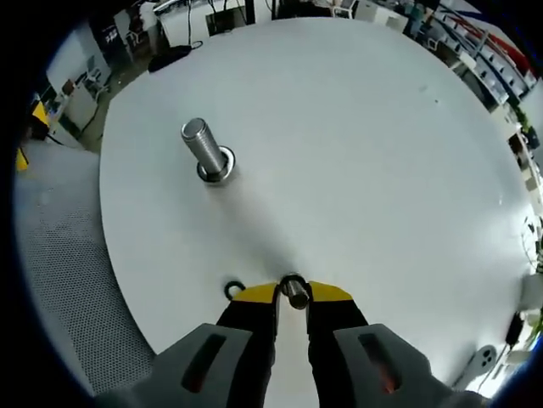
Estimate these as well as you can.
Looking through the camera, the spot at (137,208) is about 148 millimeters away.
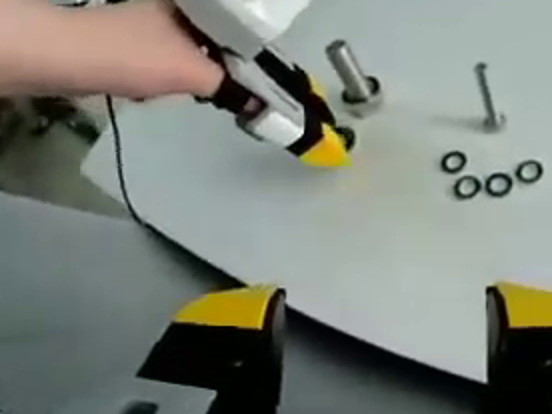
Looking through the camera, the spot at (527,157) is about 245 millimeters away.
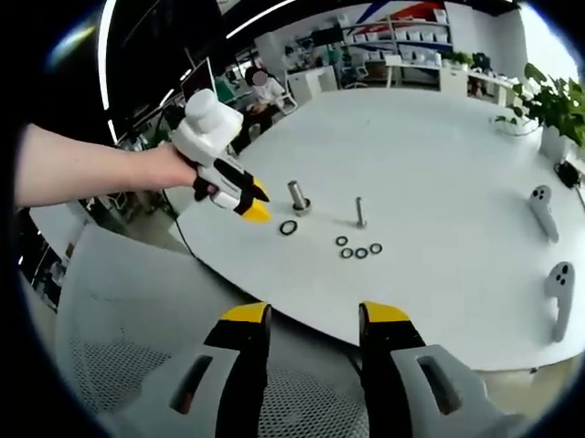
Looking through the camera, the spot at (215,248) is about 371 millimeters away.
